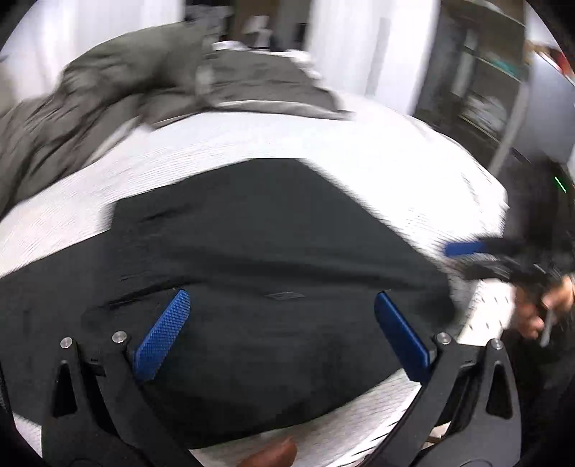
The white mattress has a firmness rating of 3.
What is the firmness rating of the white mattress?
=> The white mattress has a firmness rating of 3.
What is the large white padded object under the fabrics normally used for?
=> It is normally used for sleeping or lying on.
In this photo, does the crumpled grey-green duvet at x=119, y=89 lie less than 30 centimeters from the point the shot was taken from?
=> No.
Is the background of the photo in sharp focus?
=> No, the background is blurry.
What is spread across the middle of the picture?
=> A piece of black fabric
